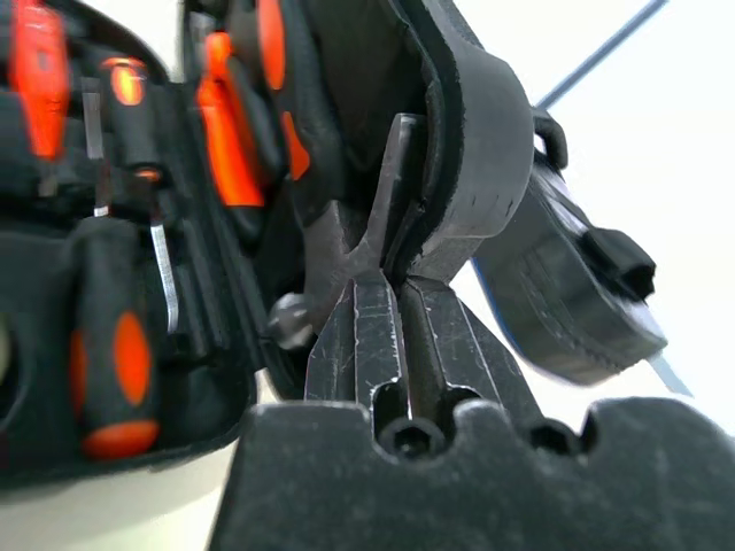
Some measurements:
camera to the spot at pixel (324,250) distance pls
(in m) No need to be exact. 0.13 m
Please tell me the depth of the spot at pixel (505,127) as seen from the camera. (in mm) 94 mm
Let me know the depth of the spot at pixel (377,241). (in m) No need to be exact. 0.11 m
